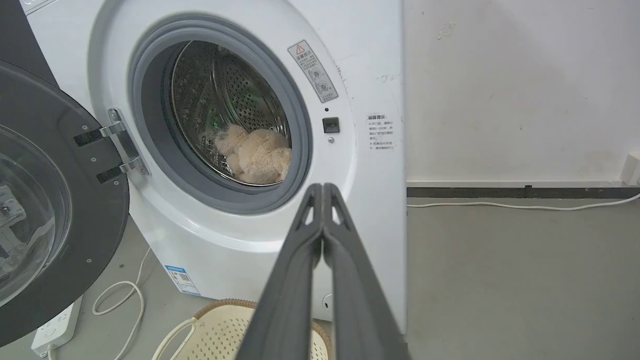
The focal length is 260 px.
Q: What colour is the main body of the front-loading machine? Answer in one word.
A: White
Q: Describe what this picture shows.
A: A gripper points towards an open front-loading washing machine with a pale, fluffy item in its drum and a basket on the floor below.
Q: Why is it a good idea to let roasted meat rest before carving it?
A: Resting helps the meat keep more of its juices when it is cut.
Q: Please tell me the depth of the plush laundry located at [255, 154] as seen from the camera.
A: I'd estimate 53.7 cm.
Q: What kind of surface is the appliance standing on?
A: A smooth, plain floor
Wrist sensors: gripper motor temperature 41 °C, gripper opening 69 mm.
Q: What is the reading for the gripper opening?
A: 69 mm
